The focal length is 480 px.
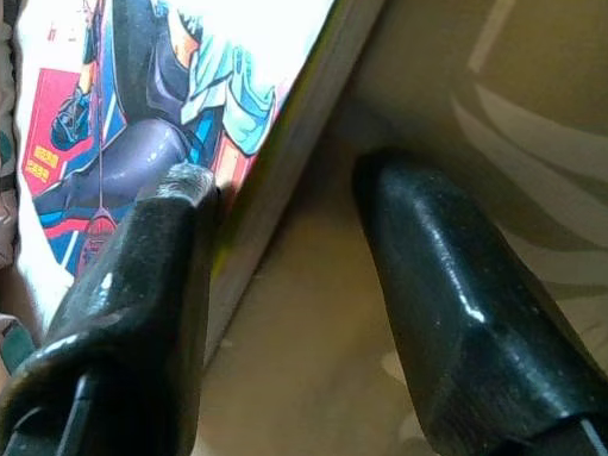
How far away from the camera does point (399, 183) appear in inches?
3.27

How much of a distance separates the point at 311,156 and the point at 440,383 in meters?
0.054

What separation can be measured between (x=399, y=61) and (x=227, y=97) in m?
0.037

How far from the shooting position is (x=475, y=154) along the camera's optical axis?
0.320 ft

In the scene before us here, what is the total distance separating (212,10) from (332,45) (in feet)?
0.127

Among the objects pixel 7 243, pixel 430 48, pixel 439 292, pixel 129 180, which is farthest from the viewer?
pixel 7 243

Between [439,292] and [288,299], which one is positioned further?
[288,299]

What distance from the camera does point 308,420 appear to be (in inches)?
4.55

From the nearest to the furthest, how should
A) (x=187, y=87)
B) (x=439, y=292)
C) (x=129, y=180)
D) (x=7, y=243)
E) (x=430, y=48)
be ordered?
(x=439, y=292) < (x=430, y=48) < (x=187, y=87) < (x=129, y=180) < (x=7, y=243)

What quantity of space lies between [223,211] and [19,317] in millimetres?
197

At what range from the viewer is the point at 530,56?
3.55 inches

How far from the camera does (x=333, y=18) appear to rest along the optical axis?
83 millimetres

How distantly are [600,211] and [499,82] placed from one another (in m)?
0.033

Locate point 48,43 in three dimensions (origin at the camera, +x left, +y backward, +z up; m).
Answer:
(0.121, -0.214, 0.087)

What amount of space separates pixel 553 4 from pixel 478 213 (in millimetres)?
46

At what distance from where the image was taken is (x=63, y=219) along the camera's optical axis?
0.586 ft

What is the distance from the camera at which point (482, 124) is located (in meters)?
0.095

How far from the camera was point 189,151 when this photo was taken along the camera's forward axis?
113mm

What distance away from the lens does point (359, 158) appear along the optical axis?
95 mm

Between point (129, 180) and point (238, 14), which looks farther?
point (129, 180)

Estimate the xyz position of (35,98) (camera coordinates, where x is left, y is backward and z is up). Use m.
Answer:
(0.126, -0.214, 0.060)

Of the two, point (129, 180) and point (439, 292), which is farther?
point (129, 180)

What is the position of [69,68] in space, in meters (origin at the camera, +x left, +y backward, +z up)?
(0.093, -0.182, 0.063)
